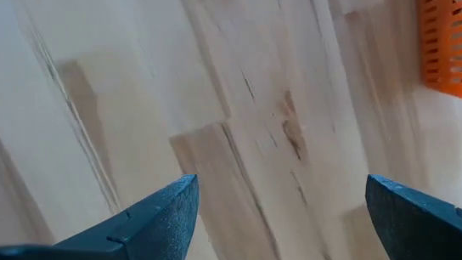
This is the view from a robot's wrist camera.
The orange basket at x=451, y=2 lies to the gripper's right.
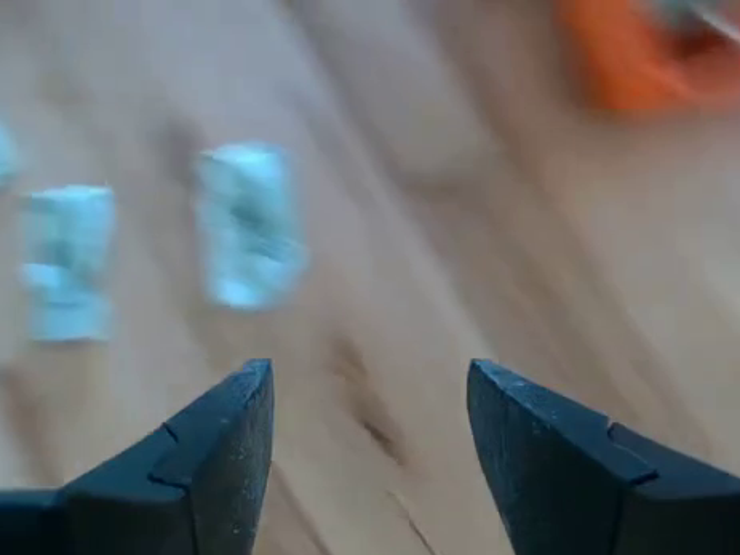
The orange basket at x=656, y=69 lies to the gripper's right.
